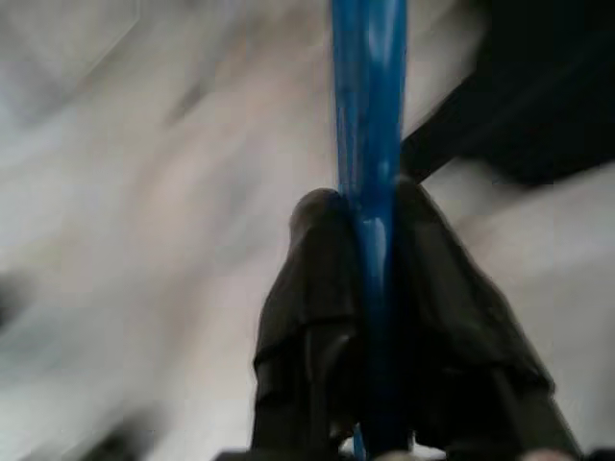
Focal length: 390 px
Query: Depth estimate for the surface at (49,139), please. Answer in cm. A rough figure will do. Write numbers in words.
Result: seventy-four centimetres
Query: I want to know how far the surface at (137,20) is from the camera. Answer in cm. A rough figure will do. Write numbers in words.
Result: eighty-one centimetres
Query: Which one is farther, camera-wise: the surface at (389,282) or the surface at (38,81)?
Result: the surface at (38,81)
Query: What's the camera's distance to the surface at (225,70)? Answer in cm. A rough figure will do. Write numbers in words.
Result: eighty-one centimetres
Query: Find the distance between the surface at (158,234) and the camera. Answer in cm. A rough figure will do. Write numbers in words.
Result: seventy-three centimetres
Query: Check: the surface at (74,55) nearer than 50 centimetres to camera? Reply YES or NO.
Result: NO
